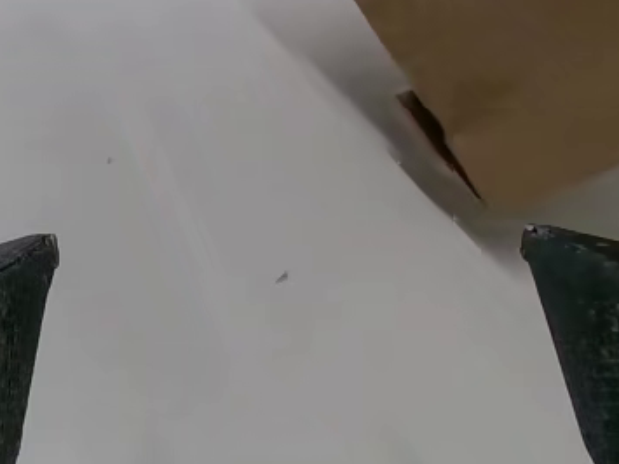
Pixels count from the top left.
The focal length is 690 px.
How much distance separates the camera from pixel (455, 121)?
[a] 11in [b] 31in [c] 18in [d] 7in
a

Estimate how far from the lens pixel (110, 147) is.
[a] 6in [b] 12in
b

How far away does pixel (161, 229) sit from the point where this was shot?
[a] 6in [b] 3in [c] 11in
c

